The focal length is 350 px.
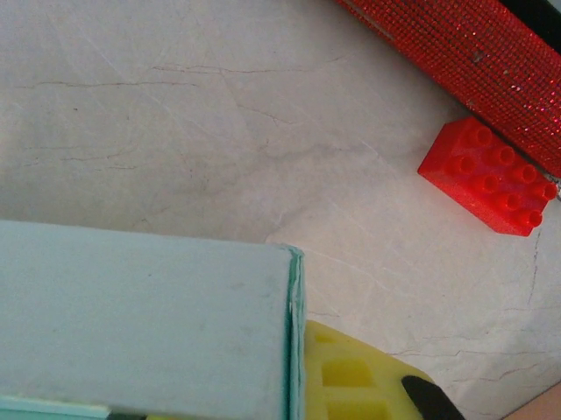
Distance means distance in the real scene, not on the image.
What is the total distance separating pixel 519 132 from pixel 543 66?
29 mm

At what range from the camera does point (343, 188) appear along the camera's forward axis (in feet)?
0.57

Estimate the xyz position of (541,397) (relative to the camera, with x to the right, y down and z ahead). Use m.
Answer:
(0.160, 0.113, 0.206)

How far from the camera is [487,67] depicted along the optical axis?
5.81 inches

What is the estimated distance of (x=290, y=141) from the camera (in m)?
0.17

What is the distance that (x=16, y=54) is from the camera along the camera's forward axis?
140 millimetres

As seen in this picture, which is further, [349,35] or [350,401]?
[349,35]

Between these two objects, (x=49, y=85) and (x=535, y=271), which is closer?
(x=49, y=85)

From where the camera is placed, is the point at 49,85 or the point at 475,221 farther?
the point at 475,221

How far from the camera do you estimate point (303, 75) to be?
0.17 metres

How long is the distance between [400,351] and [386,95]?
0.14 meters

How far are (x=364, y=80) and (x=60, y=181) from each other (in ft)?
0.49

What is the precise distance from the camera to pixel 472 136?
163 millimetres

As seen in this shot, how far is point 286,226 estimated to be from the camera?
16.8 cm

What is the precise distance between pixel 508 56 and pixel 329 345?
148 millimetres

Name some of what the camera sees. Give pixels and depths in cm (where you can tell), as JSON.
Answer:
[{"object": "red glittering band", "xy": [447, 52]}, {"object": "red brick", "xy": [486, 188], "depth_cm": 16.8}]

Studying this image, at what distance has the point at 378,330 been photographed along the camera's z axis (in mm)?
182

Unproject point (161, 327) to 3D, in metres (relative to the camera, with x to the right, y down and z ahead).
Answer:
(-0.024, 0.024, 0.070)
